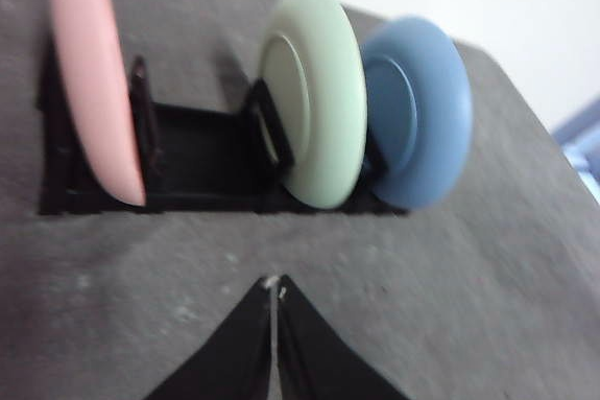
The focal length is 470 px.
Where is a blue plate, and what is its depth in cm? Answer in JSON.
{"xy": [417, 88], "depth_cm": 41.2}
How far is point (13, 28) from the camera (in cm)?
45.0
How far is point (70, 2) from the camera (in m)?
0.25
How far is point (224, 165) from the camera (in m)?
0.47
